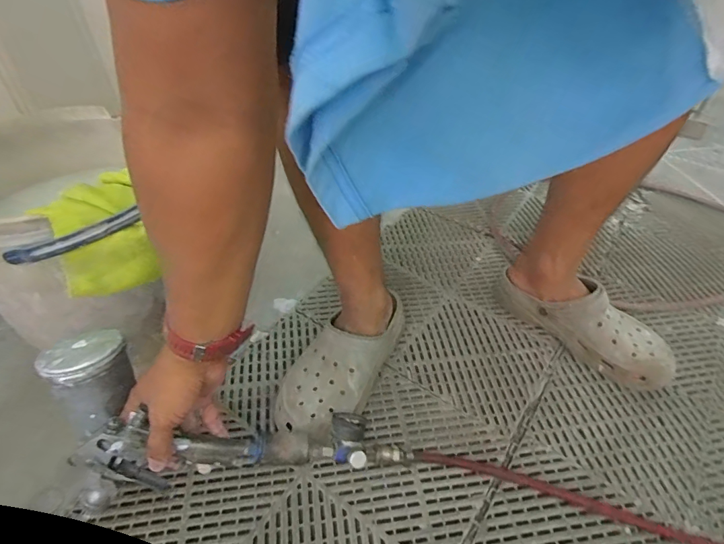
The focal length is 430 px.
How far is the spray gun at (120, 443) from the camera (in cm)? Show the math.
Endpoints: (73, 503), (406, 450)
True span: about 38.5 cm
Apparent span = sqrt((406 - 73)^2 + (503 - 450)^2) = 337 px
Distance = focal length * true span / apparent span = 430 * 38.5 / 337 = 49.1 cm
